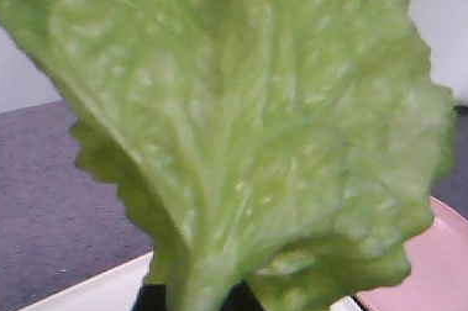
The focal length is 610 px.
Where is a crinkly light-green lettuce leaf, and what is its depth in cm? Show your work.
Pixel: (232, 51)
Endpoints: (94, 174), (422, 42)
Apparent span = sqrt((422 - 94)^2 + (174 - 42)^2) = 354 px
Actual span ≈ 6.8 cm
Distance from the camera = focal length * actual span / apparent span = 610 * 6.8 / 354 = 11.7 cm
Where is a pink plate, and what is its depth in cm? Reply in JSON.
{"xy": [452, 301], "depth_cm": 63.4}
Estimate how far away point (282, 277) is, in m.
0.114
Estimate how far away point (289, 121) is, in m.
0.108
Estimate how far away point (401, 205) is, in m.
0.114
